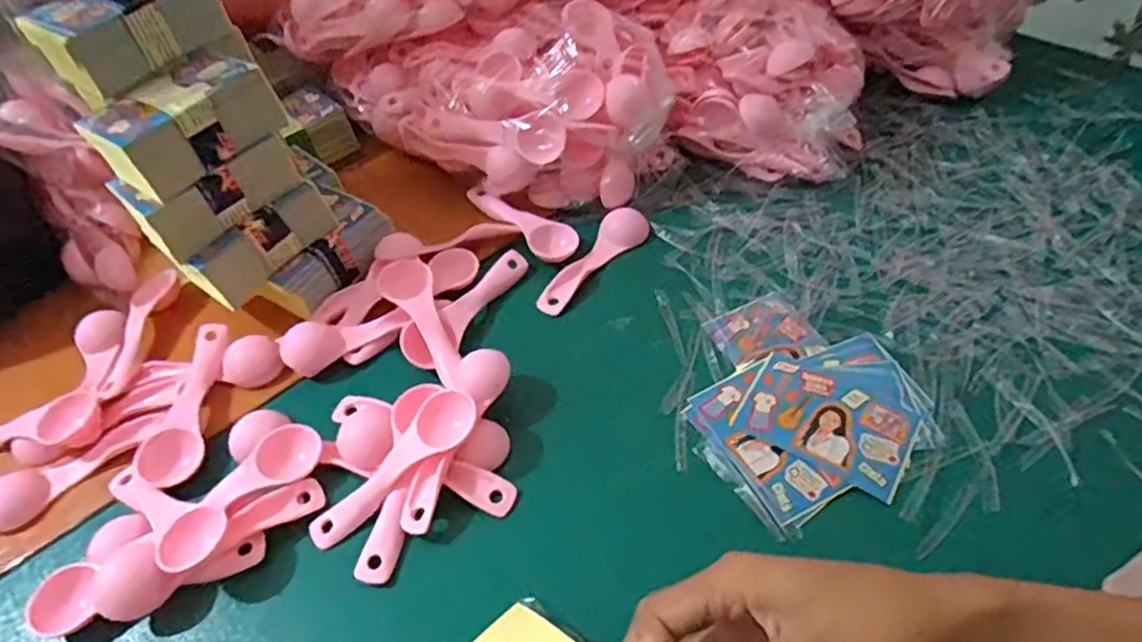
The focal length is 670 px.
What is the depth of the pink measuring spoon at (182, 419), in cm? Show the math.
Edges: (225, 325), (144, 482)
Real size across the line of sight ≈ 11.1 cm
Apparent size = sqrt((225 - 144)^2 + (482 - 325)^2) = 177 px
Depth = focal length * real size / apparent size = 670 * 11.1 / 177 = 42.0 cm
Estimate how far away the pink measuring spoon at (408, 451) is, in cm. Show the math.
Edges: (467, 394), (323, 550)
Real size across the line of sight ≈ 12.0 cm
Apparent size = sqrt((467 - 323)^2 + (550 - 394)^2) = 212 px
Depth = focal length * real size / apparent size = 670 * 12.0 / 212 = 37.9 cm
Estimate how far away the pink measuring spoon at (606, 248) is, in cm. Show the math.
Edges: (536, 305), (643, 214)
Real size across the line of sight ≈ 10.2 cm
Apparent size = sqrt((643 - 536)^2 + (305 - 214)^2) = 140 px
Depth = focal length * real size / apparent size = 670 * 10.2 / 140 = 48.8 cm
